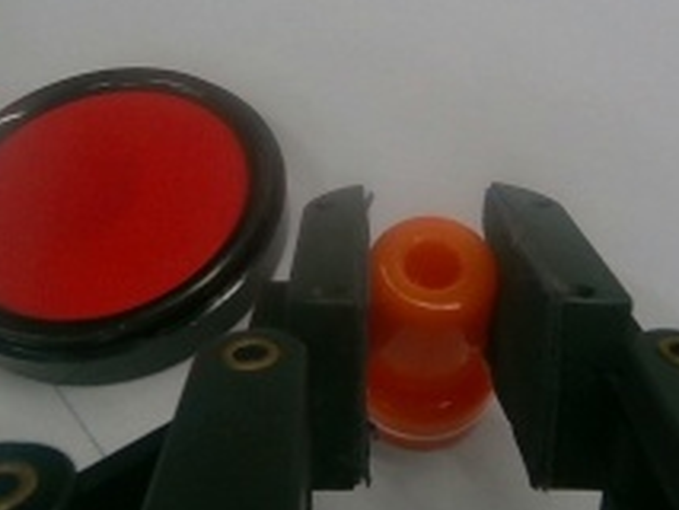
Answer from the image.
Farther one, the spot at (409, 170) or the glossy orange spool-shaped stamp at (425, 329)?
the spot at (409, 170)
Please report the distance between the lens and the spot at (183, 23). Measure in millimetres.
178 mm
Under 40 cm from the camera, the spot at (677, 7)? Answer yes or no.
yes
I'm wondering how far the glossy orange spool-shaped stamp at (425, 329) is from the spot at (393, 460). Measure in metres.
0.022 m
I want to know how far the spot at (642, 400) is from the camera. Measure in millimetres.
66 mm
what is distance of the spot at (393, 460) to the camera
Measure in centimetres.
10.0 cm
